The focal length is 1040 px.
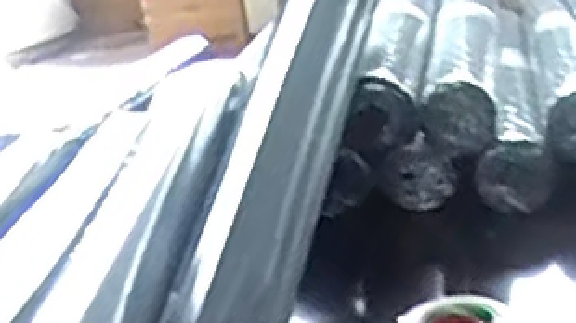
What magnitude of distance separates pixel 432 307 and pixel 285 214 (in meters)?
0.256

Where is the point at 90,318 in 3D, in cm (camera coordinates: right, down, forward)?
(-19.6, 15.7, 106.1)

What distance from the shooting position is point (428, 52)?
66.04 inches

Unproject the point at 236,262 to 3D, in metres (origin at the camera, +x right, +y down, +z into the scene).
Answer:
(-0.055, 0.110, 1.139)

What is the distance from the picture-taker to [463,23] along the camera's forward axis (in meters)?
1.734

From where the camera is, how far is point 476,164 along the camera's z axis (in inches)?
58.00

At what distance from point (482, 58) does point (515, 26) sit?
53.7 cm

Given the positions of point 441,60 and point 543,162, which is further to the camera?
point 441,60

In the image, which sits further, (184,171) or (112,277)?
(184,171)

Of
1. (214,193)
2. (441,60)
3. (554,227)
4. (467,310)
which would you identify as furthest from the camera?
(441,60)

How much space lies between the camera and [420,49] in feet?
5.541

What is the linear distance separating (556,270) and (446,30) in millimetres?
517

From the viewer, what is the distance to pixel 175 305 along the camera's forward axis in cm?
117.9

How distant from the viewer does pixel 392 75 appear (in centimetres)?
154.6

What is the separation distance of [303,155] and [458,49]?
0.379 m

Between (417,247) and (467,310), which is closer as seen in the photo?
(467,310)

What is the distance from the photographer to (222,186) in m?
1.325

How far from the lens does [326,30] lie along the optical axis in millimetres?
1569

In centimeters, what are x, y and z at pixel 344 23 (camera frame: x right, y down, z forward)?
(8.6, -20.9, 157.9)

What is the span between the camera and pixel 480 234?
150.4cm

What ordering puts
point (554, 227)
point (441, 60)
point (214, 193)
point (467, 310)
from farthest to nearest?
point (441, 60)
point (554, 227)
point (214, 193)
point (467, 310)

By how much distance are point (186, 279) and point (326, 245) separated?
472mm

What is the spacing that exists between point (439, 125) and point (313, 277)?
0.342 meters
